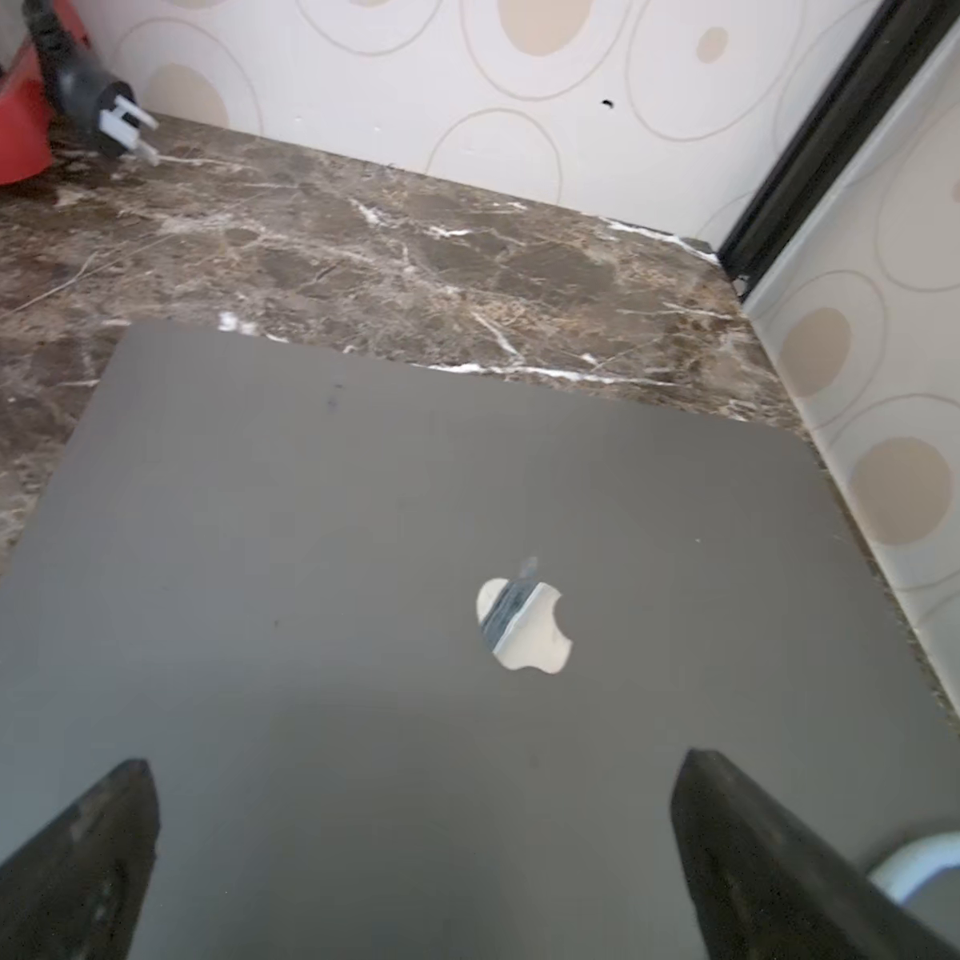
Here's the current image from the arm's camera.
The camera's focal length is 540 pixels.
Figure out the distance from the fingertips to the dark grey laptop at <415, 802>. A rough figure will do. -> Approx. 5 centimeters
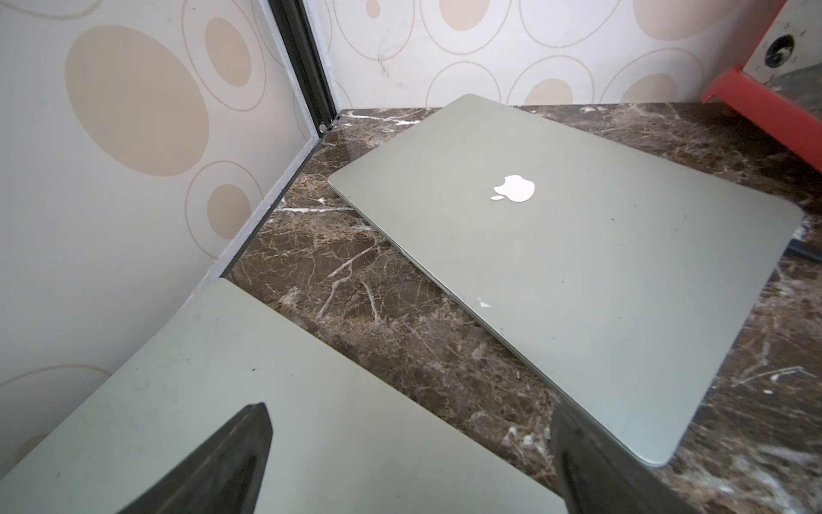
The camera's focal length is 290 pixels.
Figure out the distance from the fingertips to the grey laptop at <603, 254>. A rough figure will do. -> Approx. 17 centimeters
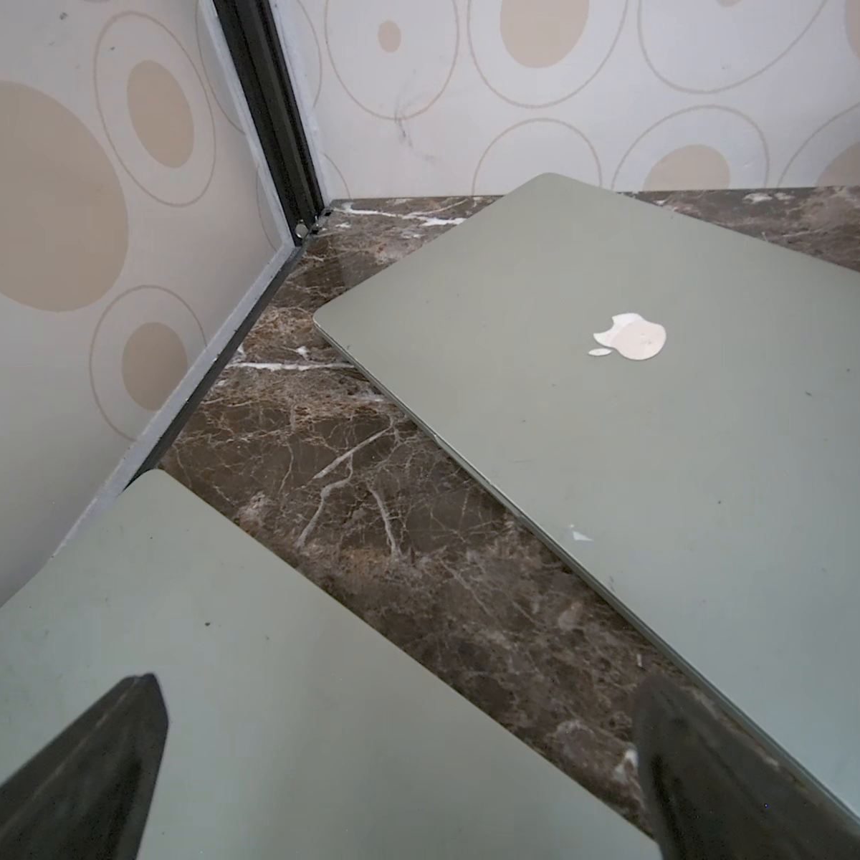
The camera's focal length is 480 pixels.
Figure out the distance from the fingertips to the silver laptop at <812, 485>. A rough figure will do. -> Approx. 17 centimeters
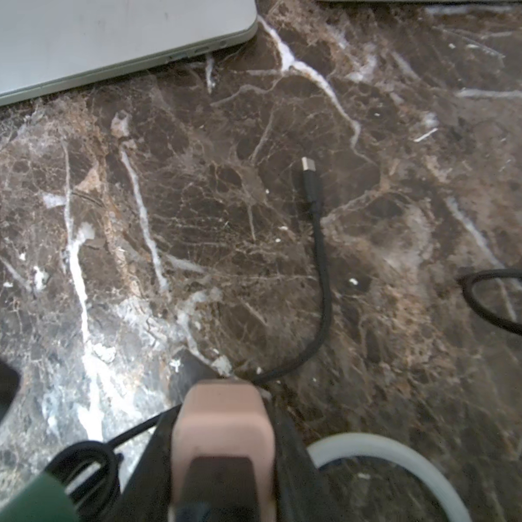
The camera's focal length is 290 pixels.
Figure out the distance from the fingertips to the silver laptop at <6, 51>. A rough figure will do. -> Approx. 23 centimeters
